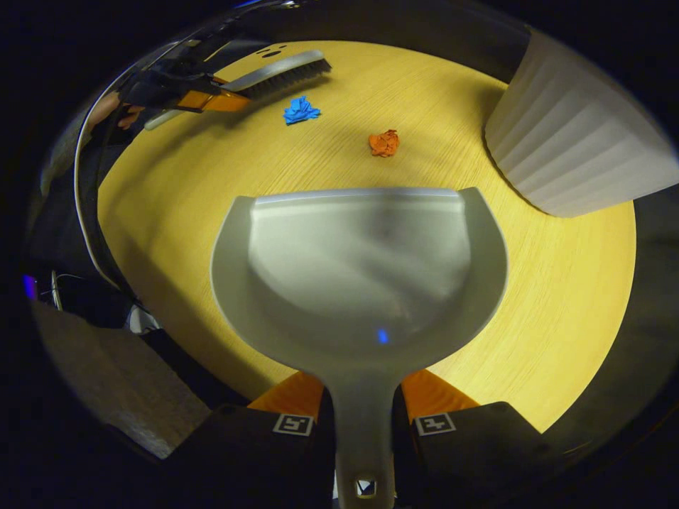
Q: At what distance from the camera does the orange ball at (384, 143) appear? Measure in centimetres.
A: 21.5
Q: Depth of the blue paper at (300, 111) from the viewer? Measure in centimetres.
A: 23.3
Q: How far is the dustpan at (361, 269) away from the orange ball at (384, 143)? Measure in centimetres.
A: 15.9
Q: Order point (168, 228) and the dustpan at (361, 269) by distance to the camera: which is closest?
A: dustpan at (361, 269)
Q: Depth estimate for point (354, 143), please. Measure in centimetres.
A: 23.7
Q: Tell me how far it is between the blue paper at (300, 111) and point (168, 228). Measure in centimetres.
A: 25.2
Q: Tell me how far into the scene point (547, 178) sits, measured from the camera. Measure in centimetres.
A: 13.6
